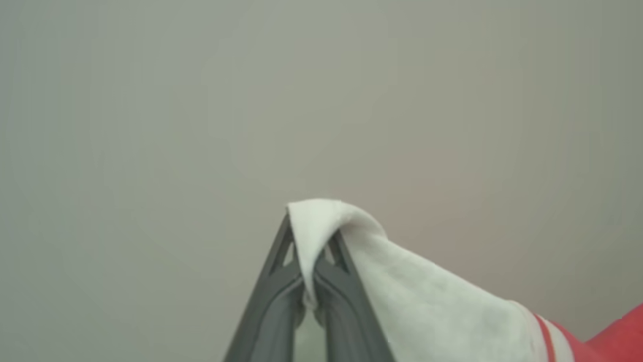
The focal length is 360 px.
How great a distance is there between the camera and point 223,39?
30.0cm

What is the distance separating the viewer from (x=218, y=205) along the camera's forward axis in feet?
1.06

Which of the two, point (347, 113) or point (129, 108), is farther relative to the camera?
point (347, 113)

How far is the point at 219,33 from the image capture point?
0.981 ft

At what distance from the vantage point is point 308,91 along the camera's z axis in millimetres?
323

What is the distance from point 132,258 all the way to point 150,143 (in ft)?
0.35

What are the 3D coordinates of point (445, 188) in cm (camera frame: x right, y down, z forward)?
(12.7, 0.8, 37.7)

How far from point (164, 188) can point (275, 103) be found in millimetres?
125

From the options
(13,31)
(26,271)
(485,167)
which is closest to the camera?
(13,31)

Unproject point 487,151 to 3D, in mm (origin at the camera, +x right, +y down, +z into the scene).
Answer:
(171, -30, 382)

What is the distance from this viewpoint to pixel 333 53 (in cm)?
32.3

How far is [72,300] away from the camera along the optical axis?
305 mm

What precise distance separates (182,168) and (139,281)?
116 mm

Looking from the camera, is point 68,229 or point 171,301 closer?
point 68,229

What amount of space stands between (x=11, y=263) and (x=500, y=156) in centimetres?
48.1

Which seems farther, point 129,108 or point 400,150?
point 400,150

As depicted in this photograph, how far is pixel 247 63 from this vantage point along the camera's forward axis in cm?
30.7

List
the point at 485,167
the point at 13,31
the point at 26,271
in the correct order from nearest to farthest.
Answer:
the point at 13,31 < the point at 26,271 < the point at 485,167

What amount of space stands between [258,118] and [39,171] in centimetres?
19.1

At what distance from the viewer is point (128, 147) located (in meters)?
0.30

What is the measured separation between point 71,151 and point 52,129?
0.02m

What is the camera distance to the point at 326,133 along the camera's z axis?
33.4 cm

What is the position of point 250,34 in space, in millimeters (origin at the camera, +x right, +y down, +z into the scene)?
(-60, -125, 305)
